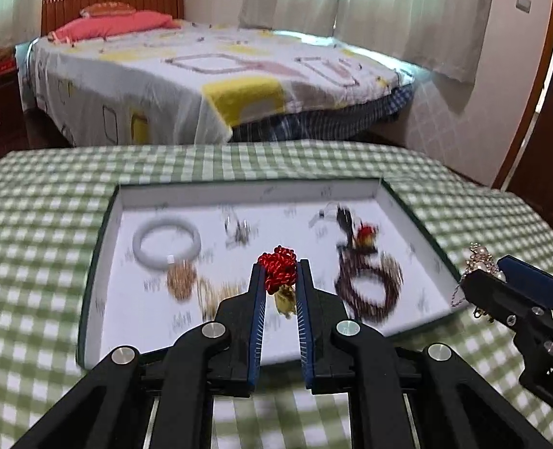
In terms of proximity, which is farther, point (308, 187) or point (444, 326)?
point (308, 187)

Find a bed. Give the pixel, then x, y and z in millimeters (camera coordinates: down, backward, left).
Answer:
[205, 83], at (-272, -519, 140)

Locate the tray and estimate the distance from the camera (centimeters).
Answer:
(423, 235), 30.4 centimeters

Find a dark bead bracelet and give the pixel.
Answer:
[370, 286]

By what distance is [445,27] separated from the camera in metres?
1.126

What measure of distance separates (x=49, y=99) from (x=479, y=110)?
7.682 ft

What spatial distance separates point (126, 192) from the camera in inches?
11.79

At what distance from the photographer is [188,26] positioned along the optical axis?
1.903 meters

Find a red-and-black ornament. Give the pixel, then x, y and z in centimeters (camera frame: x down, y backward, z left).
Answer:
(362,235), at (1.3, -31.6, -9.4)

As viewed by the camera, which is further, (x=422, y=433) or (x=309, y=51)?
(x=309, y=51)

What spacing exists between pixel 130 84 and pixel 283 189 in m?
0.527

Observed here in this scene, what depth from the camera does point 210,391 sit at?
67mm

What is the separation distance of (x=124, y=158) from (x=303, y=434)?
0.455 metres

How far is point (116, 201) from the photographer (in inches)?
11.24

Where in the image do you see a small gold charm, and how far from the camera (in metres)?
(285, 303), 0.130 metres

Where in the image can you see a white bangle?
(167, 245)

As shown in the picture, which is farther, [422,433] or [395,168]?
[395,168]

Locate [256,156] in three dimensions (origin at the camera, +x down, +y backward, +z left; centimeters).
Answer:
(-11.0, -47.4, 3.3)

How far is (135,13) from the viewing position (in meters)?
1.539

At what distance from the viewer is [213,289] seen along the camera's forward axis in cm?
25.2

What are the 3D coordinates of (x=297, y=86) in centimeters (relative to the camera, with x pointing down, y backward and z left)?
(-33.7, -67.1, -5.0)

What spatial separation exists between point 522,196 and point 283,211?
5.907 ft

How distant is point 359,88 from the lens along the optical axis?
99.6 centimetres
